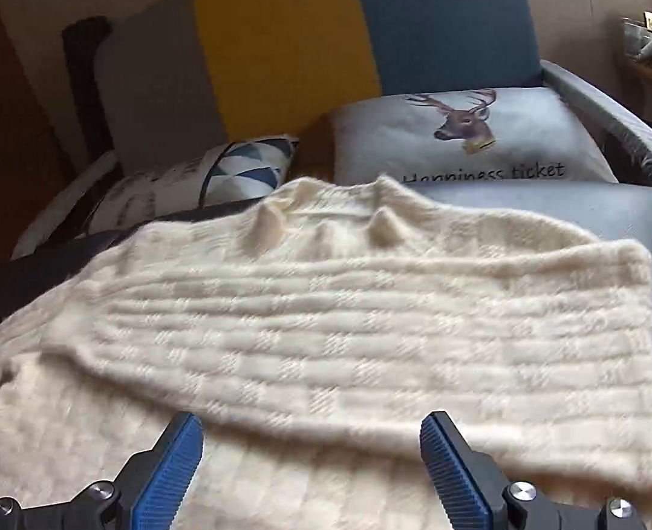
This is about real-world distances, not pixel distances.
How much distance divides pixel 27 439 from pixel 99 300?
0.126 m

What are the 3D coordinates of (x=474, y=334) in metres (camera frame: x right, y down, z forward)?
(0.075, 0.033, 0.173)

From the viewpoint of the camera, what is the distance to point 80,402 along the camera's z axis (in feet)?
0.624

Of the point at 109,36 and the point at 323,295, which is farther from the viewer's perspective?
the point at 109,36

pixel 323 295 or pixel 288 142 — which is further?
pixel 288 142

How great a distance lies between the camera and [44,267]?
1.402 feet

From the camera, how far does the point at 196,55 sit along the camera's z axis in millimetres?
750

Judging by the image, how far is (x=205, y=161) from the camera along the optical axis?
0.720 metres

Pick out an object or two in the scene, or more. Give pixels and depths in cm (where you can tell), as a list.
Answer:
- triangle-pattern cushion (246, 169): 67.9 cm
- deer-print cushion (468, 138): 55.6 cm
- cream cable-knit sweater (318, 351)

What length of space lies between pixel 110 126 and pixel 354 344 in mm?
1038

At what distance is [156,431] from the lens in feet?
0.553

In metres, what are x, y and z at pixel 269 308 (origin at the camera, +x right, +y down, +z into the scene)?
(-0.033, 0.025, 0.212)

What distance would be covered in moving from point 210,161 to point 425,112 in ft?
1.395

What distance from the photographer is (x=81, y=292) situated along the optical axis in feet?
0.899

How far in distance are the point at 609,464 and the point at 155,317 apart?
0.868 feet

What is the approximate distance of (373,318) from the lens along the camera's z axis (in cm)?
19.4

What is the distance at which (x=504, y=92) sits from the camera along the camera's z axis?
604mm

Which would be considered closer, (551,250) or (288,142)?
(551,250)
